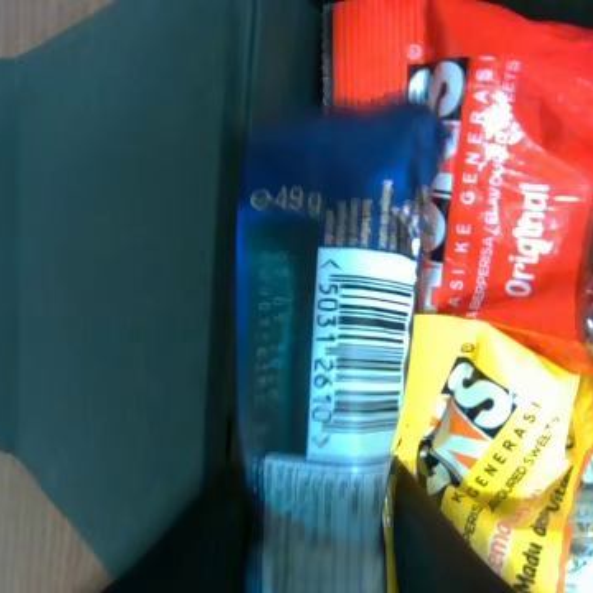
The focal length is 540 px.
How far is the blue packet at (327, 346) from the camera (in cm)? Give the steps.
Actual span ≈ 2.6 cm
Endpoints: (238, 334), (406, 357)
Span in pixels = √((406 - 238)² + (357 - 334)²) = 170 px
Distance = focal length · actual span / span in pixels = 540 · 2.6 / 170 = 8.3 cm
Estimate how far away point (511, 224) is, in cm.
13.5
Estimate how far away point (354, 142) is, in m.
0.080
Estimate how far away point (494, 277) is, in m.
0.140
